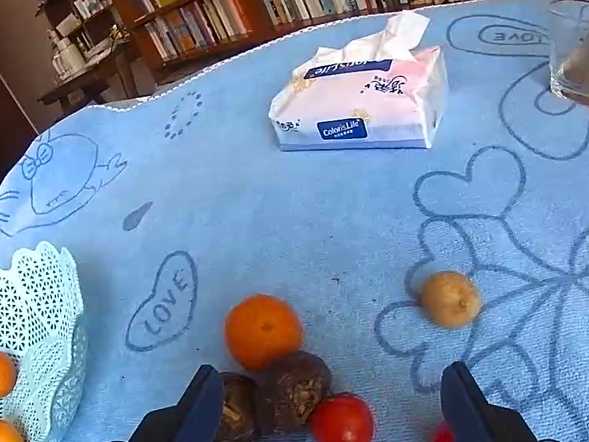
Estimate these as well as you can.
Input: If the tissue pack and the dark brown fruit at pixel 296,382 swapped places, would the tissue pack end up farther from the camera than it is now?
Output: no
Input: If the round orange at pixel 263,328 were slid straight toward the small brown fruit at pixel 449,295, would it move right or left across the image?
Output: right
Input: A rope from the camera is just long enough to reach the tissue pack. Would it reach the dark brown fruit at pixel 296,382 too?
Output: yes
Input: To bring the round orange at pixel 263,328 into the middle of the view after focusing on the small brown fruit at pixel 449,295, should I tell the operator to pan right or left?
Output: left
